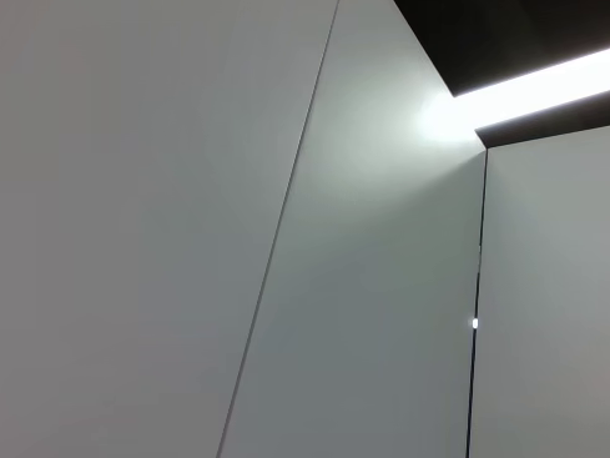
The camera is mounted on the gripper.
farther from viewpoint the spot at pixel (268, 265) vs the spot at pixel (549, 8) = spot at pixel (549, 8)
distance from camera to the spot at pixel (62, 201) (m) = 0.46
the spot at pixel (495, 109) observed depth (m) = 2.73
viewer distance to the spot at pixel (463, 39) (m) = 2.81
